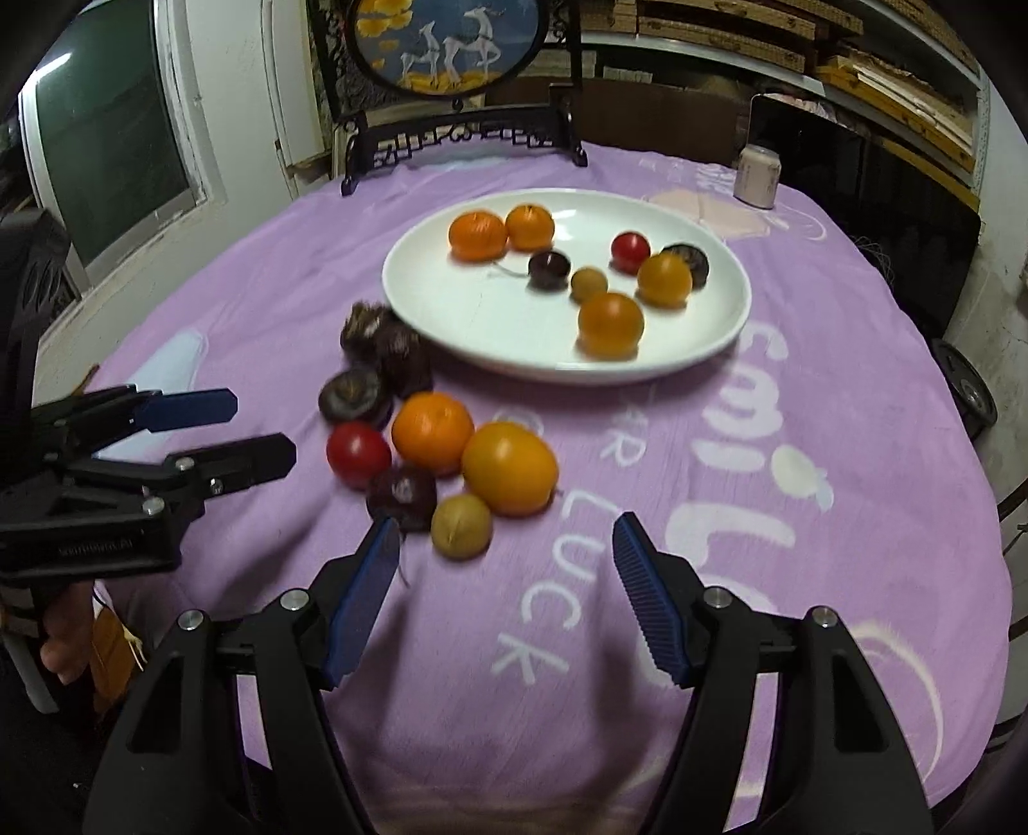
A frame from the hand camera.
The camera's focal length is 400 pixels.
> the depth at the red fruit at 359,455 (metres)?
0.166 m
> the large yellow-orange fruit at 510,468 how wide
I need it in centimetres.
4.2 cm
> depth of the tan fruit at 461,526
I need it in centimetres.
14.6 cm
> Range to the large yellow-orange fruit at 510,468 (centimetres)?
15.1 cm
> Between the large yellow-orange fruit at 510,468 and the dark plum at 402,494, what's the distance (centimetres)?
4.4 cm
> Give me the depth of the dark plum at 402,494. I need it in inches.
6.0 in
